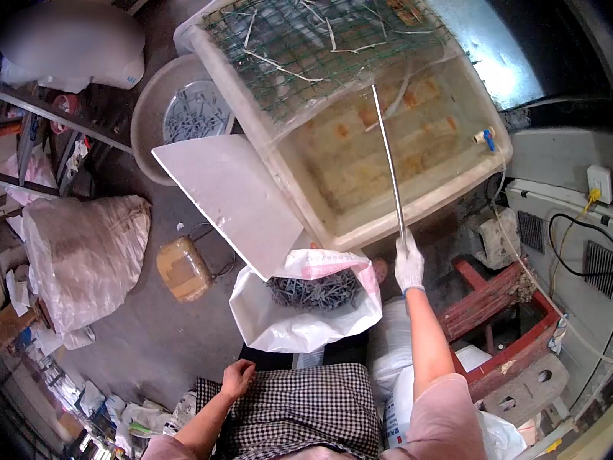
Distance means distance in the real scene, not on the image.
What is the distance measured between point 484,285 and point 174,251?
1.191 meters

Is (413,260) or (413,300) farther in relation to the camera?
(413,260)

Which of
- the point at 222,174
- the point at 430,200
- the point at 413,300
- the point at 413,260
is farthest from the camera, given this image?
the point at 430,200

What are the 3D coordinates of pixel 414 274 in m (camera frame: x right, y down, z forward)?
(0.237, 0.097, 0.474)

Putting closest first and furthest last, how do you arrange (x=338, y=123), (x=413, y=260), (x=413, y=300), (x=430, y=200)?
(x=413, y=300) → (x=413, y=260) → (x=430, y=200) → (x=338, y=123)

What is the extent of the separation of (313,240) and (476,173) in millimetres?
583

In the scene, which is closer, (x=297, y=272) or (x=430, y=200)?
(x=297, y=272)

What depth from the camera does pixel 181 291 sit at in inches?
32.12

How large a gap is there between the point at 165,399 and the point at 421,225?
2.581 metres

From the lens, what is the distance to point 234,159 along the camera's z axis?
0.637 metres

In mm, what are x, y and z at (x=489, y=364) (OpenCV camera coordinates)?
(615, 452, 515)

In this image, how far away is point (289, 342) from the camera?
59.8 centimetres

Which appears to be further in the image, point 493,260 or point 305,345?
point 493,260

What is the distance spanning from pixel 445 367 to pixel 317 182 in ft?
2.385

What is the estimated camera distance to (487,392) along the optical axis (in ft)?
1.784

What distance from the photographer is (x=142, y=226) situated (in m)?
1.023

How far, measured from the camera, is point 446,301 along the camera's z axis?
96.1cm

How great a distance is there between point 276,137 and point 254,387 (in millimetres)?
698

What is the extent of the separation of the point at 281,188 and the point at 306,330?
42.9 centimetres

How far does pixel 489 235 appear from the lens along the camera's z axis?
720mm

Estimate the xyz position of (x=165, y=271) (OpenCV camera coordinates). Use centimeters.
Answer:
(-56.8, 16.2, 81.3)

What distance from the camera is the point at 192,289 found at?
0.815 metres

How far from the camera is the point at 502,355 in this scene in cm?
50.3
